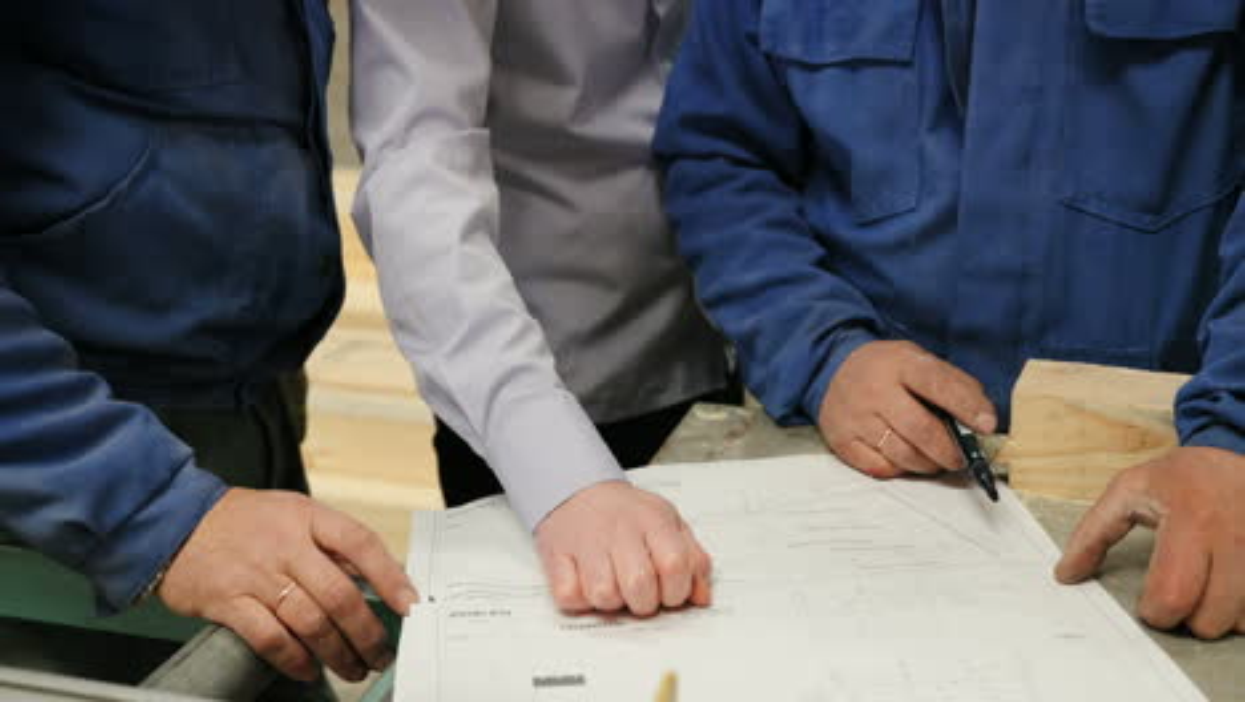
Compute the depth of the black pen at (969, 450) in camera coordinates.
Approximately 5 feet.
